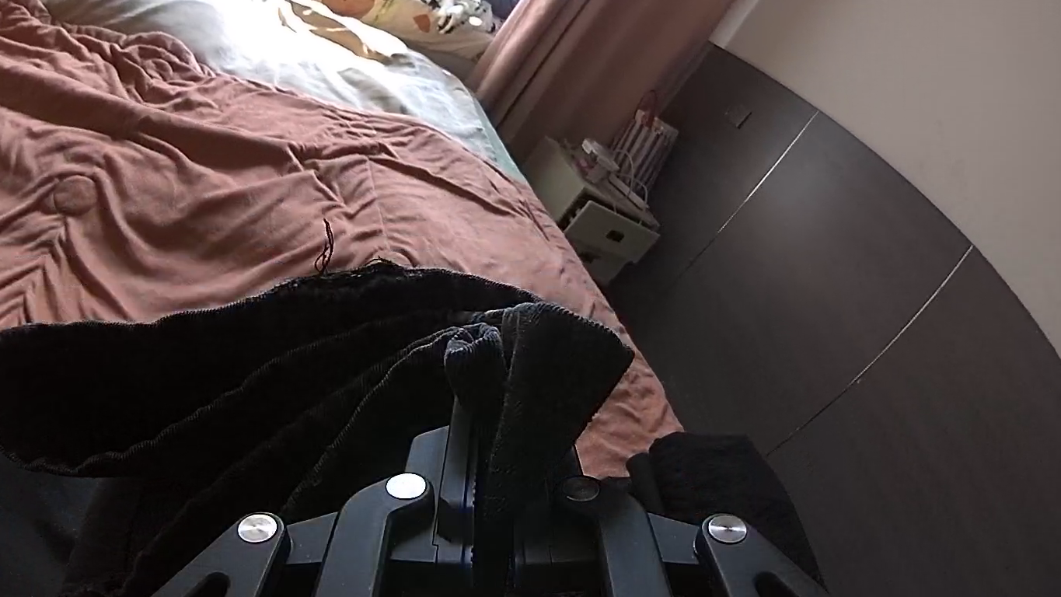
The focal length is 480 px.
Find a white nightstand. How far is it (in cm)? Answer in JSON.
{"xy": [610, 232], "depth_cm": 155.4}
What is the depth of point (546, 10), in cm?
132.7
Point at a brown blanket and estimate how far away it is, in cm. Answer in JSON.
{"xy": [157, 176], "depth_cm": 42.0}
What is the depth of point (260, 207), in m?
0.482
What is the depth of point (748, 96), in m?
1.458
